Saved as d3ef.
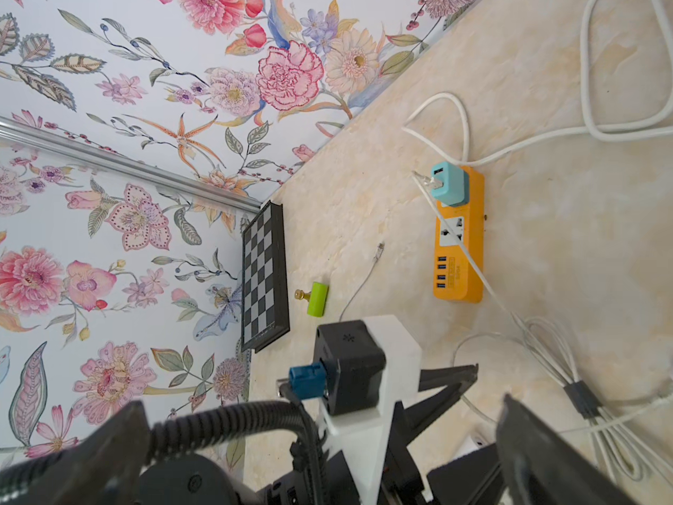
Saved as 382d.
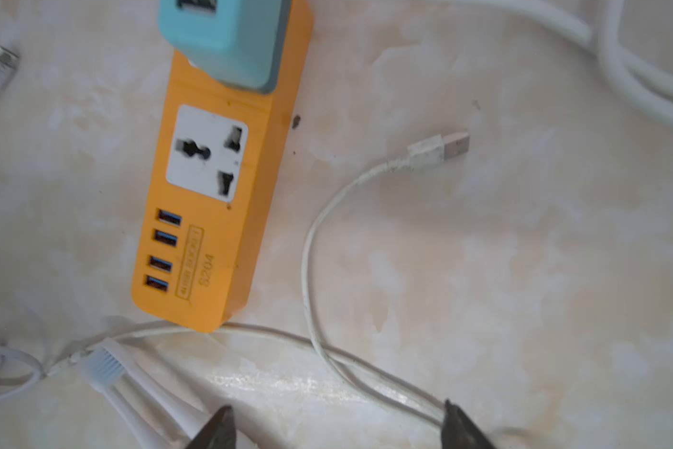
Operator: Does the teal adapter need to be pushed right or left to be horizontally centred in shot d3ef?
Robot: left
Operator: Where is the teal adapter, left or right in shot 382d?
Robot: left
